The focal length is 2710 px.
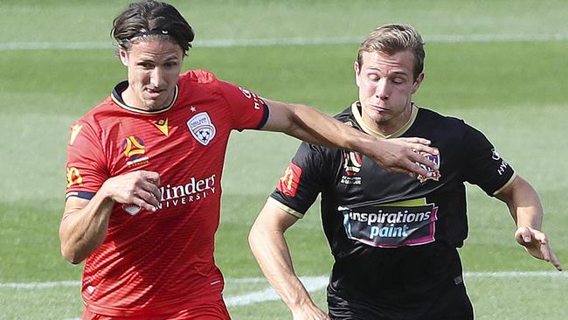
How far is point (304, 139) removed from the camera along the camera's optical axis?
14266 millimetres

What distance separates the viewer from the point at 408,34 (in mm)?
15211

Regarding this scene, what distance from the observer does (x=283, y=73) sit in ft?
133

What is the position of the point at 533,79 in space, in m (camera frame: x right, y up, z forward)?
(3.70, 1.20, 40.22)

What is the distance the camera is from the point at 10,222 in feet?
83.5

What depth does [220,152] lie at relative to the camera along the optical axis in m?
13.8

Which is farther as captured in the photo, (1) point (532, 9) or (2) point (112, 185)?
(1) point (532, 9)

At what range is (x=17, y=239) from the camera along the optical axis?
24359mm

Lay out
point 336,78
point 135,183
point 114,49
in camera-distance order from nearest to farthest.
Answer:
point 135,183, point 114,49, point 336,78

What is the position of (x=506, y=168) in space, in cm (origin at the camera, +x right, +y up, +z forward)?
(126, -5, 1537)

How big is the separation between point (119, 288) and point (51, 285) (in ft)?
26.9

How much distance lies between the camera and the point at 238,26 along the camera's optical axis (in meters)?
46.4

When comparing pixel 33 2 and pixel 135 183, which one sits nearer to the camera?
pixel 135 183

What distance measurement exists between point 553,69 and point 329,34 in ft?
17.6

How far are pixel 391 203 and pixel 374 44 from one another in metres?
0.89

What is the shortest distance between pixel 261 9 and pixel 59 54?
280 inches

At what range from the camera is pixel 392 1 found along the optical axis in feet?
164

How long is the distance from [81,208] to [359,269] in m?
2.88

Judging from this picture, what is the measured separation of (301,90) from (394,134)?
23518mm

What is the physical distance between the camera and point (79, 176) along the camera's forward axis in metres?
12.8

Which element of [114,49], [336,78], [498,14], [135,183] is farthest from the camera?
[498,14]

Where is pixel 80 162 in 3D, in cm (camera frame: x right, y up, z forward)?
(-97, -1, 1292)
